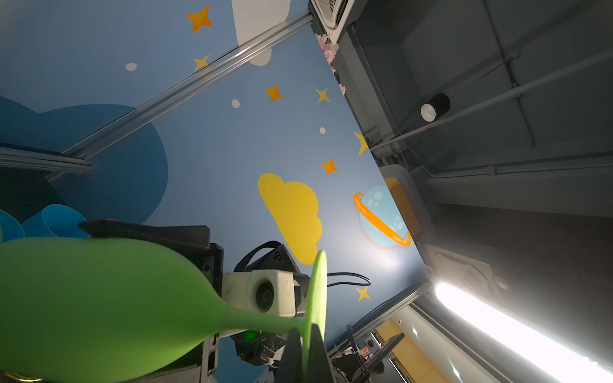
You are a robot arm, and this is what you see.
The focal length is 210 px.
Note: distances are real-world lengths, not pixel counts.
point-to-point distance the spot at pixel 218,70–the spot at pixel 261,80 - 137 mm
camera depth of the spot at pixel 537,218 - 2165 mm
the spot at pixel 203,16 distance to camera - 500 mm
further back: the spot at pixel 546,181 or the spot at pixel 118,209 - the spot at pixel 546,181
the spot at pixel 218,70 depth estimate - 678 mm
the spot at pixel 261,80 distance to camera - 722 mm
